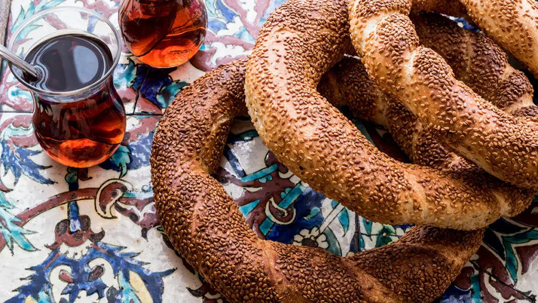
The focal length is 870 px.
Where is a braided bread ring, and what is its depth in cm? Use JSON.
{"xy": [269, 260], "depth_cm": 46.2}
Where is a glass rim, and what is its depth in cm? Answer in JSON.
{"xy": [85, 88], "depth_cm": 45.0}
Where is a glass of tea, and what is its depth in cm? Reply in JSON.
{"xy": [72, 83], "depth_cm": 45.9}
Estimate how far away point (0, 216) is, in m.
0.492
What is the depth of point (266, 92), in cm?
46.3
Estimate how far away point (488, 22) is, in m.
0.488
